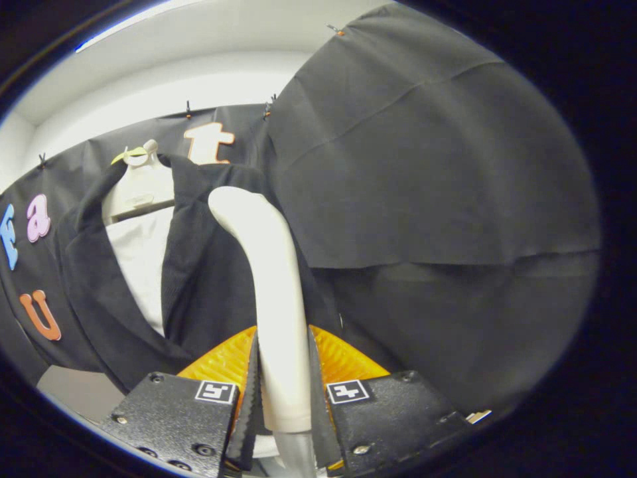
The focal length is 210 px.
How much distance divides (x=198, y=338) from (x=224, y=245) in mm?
153

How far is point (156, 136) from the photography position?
1.852ft

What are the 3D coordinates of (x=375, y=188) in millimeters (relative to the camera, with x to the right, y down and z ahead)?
(129, -127, 449)

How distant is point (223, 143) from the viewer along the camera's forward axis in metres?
0.699

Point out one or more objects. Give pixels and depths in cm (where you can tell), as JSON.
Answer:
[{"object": "jacket", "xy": [202, 279], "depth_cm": 24.0}, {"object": "white shirt", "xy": [141, 265], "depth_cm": 20.9}, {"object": "white wall", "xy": [154, 85]}, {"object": "steamer", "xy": [271, 292]}, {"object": "pale hanger", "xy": [141, 182]}]

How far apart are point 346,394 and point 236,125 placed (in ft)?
3.266

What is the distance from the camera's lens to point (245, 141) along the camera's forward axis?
0.771 m

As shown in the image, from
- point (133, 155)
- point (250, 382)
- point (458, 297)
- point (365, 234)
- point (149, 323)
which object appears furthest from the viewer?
point (365, 234)

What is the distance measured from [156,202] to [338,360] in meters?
0.310

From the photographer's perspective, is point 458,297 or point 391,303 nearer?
point 458,297

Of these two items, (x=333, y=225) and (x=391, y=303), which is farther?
(x=333, y=225)

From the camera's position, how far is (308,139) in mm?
578

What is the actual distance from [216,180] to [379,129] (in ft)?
1.130

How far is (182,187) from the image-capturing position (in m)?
0.239

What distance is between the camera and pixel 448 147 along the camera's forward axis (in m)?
0.285

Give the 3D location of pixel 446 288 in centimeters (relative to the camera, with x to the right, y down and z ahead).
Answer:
(27.1, 11.3, 37.3)

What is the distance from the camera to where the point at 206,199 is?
0.253 m

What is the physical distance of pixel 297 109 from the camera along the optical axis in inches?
22.54
